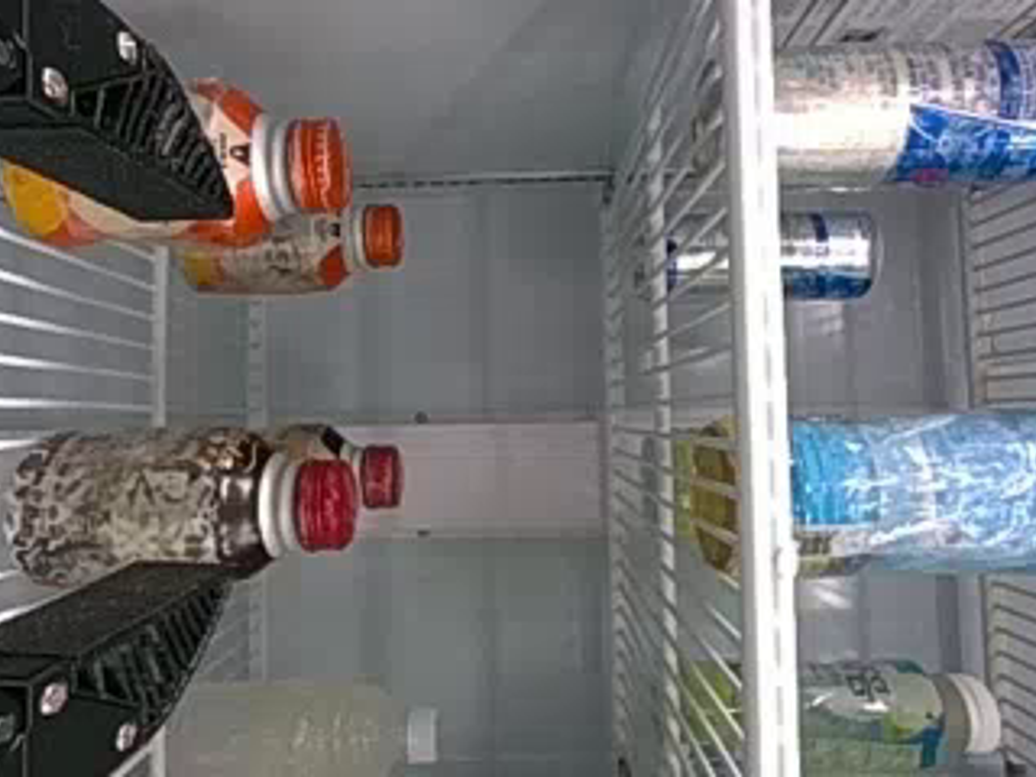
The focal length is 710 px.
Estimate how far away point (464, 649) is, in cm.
57.1
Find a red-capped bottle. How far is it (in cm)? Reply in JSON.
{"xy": [153, 493], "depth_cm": 26.9}
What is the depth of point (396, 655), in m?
0.57
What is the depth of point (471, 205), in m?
0.57
